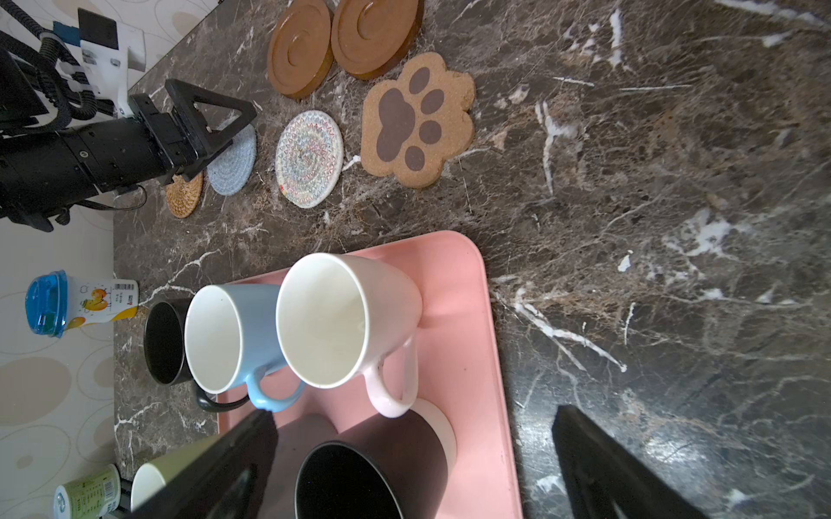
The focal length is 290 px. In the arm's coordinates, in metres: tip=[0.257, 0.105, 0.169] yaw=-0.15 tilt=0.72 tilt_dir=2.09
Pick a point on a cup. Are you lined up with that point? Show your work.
Cup: pixel (347, 299)
Going straight down, the gripper lands at: (507, 338)
Gap right in the image ≈ -0.120 m
Gap up in the image ≈ 0.028 m
Image right, in the arm's axes = (cos(yaw), sin(yaw)) = (cos(-0.15), sin(-0.15)) = (0.989, -0.149)
Image up, in the arm's axes = (-sin(yaw), cos(yaw)) = (0.149, 0.989)
Move = gap right × image right + gap up × image up = -0.120 × (0.989, -0.149) + 0.028 × (0.149, 0.989) = (-0.115, 0.046) m
Target = tip + move = (0.257, 0.105) + (-0.115, 0.046) = (0.142, 0.151) m
Distance to move = √((-0.115)² + 0.046²) = 0.124 m
Lined up (within 0.02 m)? 0.124 ≥ 0.02, so no
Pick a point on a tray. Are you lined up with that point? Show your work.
Tray: pixel (439, 258)
Going straight down, the gripper lands at: (507, 338)
Gap right in the image ≈ -0.055 m
Gap up in the image ≈ 0.062 m
Image right, in the arm's axes = (cos(yaw), sin(yaw)) = (cos(-0.15), sin(-0.15)) = (0.989, -0.149)
Image up, in the arm's axes = (-sin(yaw), cos(yaw)) = (0.149, 0.989)
Move = gap right × image right + gap up × image up = -0.055 × (0.989, -0.149) + 0.062 × (0.149, 0.989) = (-0.045, 0.070) m
Target = tip + move = (0.257, 0.105) + (-0.045, 0.070) = (0.212, 0.175) m
Distance to move = √((-0.045)² + 0.070²) = 0.083 m
Lined up (within 0.02 m)? 0.083 ≥ 0.02, so no
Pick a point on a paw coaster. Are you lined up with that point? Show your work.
Paw coaster: pixel (417, 120)
Going straight down, the gripper lands at: (507, 338)
Gap right in the image ≈ -0.075 m
Gap up in the image ≈ 0.186 m
Image right, in the arm's axes = (cos(yaw), sin(yaw)) = (cos(-0.15), sin(-0.15)) = (0.989, -0.149)
Image up, in the arm's axes = (-sin(yaw), cos(yaw)) = (0.149, 0.989)
Move = gap right × image right + gap up × image up = -0.075 × (0.989, -0.149) + 0.186 × (0.149, 0.989) = (-0.046, 0.195) m
Target = tip + move = (0.257, 0.105) + (-0.046, 0.195) = (0.211, 0.300) m
Distance to move = √((-0.046)² + 0.195²) = 0.200 m
Lined up (within 0.02 m)? 0.200 ≥ 0.02, so no
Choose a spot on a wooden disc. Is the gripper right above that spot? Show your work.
Wooden disc: pixel (376, 27)
Going straight down, the gripper lands at: (507, 338)
Gap right in the image ≈ -0.120 m
Gap up in the image ≈ 0.289 m
Image right, in the arm's axes = (cos(yaw), sin(yaw)) = (cos(-0.15), sin(-0.15)) = (0.989, -0.149)
Image up, in the arm's axes = (-sin(yaw), cos(yaw)) = (0.149, 0.989)
Move = gap right × image right + gap up × image up = -0.120 × (0.989, -0.149) + 0.289 × (0.149, 0.989) = (-0.076, 0.304) m
Target = tip + move = (0.257, 0.105) + (-0.076, 0.304) = (0.181, 0.409) m
Distance to move = √((-0.076)² + 0.304²) = 0.313 m
Lined up (within 0.02 m)? 0.313 ≥ 0.02, so no
